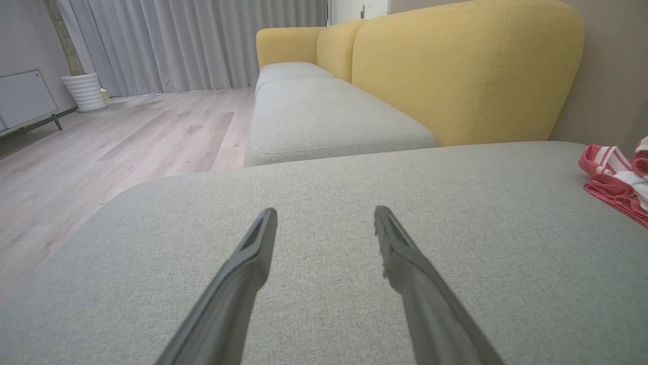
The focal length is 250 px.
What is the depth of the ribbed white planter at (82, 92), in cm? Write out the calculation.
Physical size ~ 28.1 cm
Edges: (72, 96), (99, 87)
Size in the image = sqrt((99 - 72)**2 + (96 - 87)**2) = 28 px
Depth = focal length * physical size / size in the image = 250 * 28.1 / 28 = 250.9 cm
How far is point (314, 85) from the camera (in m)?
1.230
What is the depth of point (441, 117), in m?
0.761
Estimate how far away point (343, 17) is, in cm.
257.0
